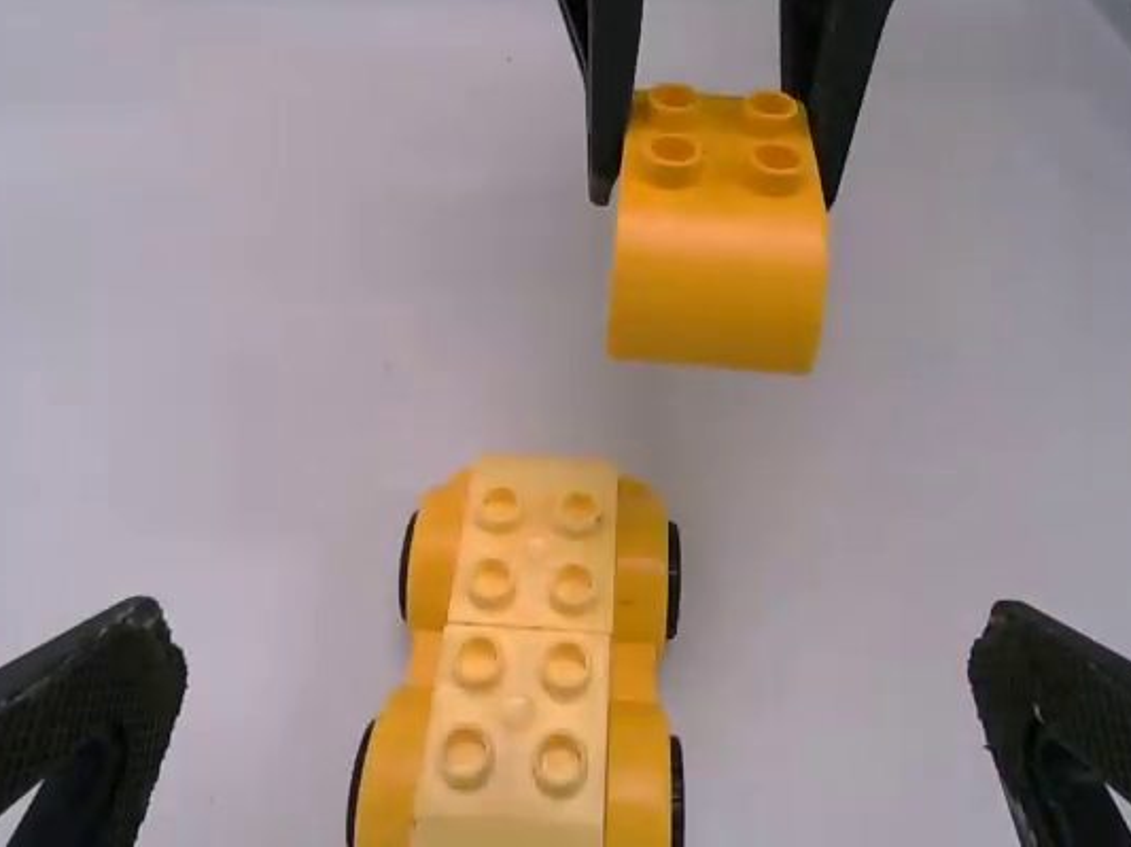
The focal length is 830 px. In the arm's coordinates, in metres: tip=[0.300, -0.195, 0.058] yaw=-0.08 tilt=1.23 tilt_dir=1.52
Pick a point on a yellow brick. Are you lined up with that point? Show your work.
Yellow brick: at (514, 752)
Where the gripper would land, going straight down: (596, 796)
Gap right in the image ≈ -0.014 m
Gap up in the image ≈ 0.007 m
Image right, in the arm's axes = (cos(yaw), sin(yaw)) = (cos(-0.08), sin(-0.08)) = (0.997, -0.080)
Image up, in the arm's axes = (-sin(yaw), cos(yaw)) = (0.080, 0.997)
Move = gap right * image right + gap up * image up = -0.014 * (0.997, -0.080) + 0.007 * (0.080, 0.997) = (-0.013, 0.008) m
Goal = tip + move = (0.300, -0.195) + (-0.013, 0.008) = (0.287, -0.187) m
Length of the move = sqrt((-0.013)^2 + 0.008^2) = 0.015 m
Lined up (within 0.02 m)? 0.015 < 0.02, so yes
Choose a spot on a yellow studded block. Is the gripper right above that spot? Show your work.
Yellow studded block: at (722, 219)
Where the gripper would land, going straight down: (596, 796)
Gap right in the image ≈ 0.024 m
Gap up in the image ≈ 0.056 m
Image right, in the arm's axes = (cos(yaw), sin(yaw)) = (cos(-0.08), sin(-0.08)) = (0.997, -0.080)
Image up, in the arm's axes = (-sin(yaw), cos(yaw)) = (0.080, 0.997)
Move = gap right * image right + gap up * image up = 0.024 * (0.997, -0.080) + 0.056 * (0.080, 0.997) = (0.028, 0.054) m
Goal = tip + move = (0.300, -0.195) + (0.028, 0.054) = (0.328, -0.141) m
Length of the move = sqrt(0.028^2 + 0.054^2) = 0.061 m
Lined up (within 0.02 m)? 0.061 >= 0.02, so no
